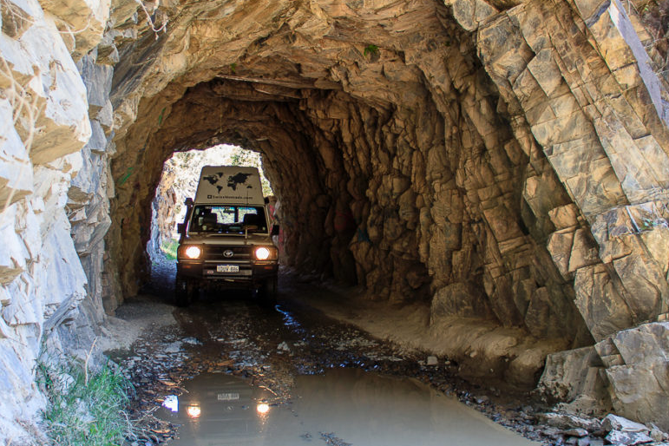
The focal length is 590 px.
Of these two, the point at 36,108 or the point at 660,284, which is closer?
the point at 36,108

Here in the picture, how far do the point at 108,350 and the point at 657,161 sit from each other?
6.85 meters

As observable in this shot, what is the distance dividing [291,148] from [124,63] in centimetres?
1009

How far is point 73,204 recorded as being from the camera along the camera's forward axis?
19.9ft

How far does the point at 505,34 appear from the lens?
24.5 ft

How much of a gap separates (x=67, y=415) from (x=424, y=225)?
7.69 m

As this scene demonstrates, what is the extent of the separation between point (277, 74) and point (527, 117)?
218 inches

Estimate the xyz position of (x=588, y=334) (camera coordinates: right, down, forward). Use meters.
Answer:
(2.89, 1.27, 6.83)

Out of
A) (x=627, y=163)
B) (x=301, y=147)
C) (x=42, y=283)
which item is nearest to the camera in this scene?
(x=42, y=283)

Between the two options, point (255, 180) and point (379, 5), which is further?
point (255, 180)

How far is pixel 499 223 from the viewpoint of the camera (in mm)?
8466

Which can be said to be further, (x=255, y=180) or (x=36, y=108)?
(x=255, y=180)

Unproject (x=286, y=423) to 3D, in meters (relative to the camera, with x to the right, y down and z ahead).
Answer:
(-0.46, 1.95, 5.74)

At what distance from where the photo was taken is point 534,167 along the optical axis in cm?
750

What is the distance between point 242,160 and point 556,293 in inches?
747

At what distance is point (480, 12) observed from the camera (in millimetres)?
7634

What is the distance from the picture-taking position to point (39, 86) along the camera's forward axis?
10.4 ft

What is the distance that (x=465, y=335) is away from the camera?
8710 mm

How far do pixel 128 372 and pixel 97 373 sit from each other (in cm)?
142

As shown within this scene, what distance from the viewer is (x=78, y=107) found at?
3652 mm

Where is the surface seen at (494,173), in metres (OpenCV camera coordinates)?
(2.29, -0.70, 8.56)

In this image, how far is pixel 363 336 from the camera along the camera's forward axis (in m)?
9.86

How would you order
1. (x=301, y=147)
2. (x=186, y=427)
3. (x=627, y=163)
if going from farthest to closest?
(x=301, y=147), (x=627, y=163), (x=186, y=427)
